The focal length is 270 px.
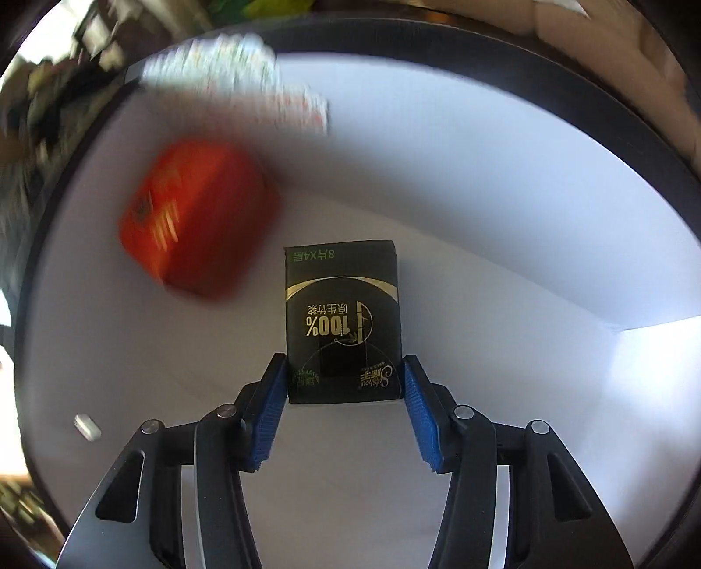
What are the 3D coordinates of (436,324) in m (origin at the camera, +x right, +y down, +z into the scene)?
(0.045, 0.017, 0.130)

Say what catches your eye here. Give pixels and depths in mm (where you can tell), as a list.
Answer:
- dark pack [343,323]: 106 mm
- tin [197,219]

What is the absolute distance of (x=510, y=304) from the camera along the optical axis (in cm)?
12.5

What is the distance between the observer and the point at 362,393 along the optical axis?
0.098 meters

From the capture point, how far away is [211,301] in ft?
0.494

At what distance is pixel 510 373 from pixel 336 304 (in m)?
0.098

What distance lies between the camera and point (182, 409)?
138mm

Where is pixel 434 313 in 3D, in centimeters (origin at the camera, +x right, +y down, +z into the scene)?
(4.5, 1.1, 13.1)

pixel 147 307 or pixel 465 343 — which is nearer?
pixel 465 343

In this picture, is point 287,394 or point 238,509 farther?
point 287,394

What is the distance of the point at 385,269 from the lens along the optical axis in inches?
4.31

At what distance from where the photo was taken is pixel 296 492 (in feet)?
0.388

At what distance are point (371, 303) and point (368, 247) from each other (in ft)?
0.076

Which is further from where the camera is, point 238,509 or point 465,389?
point 465,389

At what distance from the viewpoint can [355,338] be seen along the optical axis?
10.3 cm

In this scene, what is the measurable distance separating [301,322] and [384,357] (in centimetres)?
3.6

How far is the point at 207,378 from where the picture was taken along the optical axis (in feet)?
0.459

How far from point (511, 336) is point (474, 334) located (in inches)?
0.87
